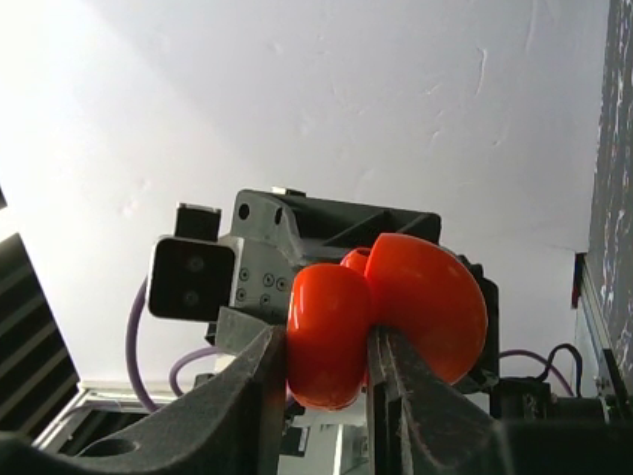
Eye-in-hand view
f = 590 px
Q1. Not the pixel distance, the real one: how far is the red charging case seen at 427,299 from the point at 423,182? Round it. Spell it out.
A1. twenty-eight inches

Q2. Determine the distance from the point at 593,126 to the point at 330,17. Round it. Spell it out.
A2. fourteen inches

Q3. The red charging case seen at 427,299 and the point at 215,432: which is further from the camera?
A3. the red charging case seen at 427,299

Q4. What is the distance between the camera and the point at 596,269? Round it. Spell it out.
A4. twenty-eight inches

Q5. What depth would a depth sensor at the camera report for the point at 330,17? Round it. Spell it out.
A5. thirty inches

